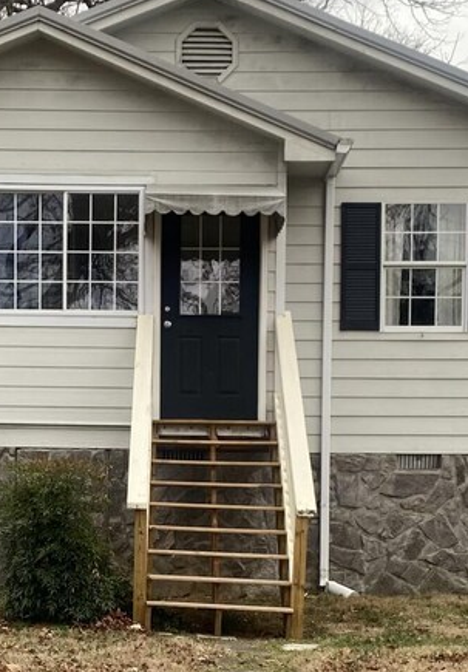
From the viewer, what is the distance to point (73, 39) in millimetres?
10905

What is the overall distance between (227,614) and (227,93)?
436 cm

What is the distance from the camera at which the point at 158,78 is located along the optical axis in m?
11.0

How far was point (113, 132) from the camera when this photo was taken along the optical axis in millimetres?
11286

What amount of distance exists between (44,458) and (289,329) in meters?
2.43

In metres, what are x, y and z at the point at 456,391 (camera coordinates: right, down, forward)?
(2.05, 0.51, 12.10)

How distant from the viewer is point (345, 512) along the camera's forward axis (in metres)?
12.2

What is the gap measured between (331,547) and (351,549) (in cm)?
19

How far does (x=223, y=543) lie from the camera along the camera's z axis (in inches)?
461

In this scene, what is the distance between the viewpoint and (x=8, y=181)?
1125cm

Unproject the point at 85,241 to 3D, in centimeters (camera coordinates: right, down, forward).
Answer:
(-130, -83, 1140)

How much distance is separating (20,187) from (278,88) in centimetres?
270

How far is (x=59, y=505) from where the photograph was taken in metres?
10.0

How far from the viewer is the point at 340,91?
12.1m

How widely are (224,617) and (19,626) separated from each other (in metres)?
1.78

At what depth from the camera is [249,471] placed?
11.7 metres

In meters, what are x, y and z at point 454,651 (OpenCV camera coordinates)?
(1.54, 2.19, 9.25)

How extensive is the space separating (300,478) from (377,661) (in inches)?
64.1
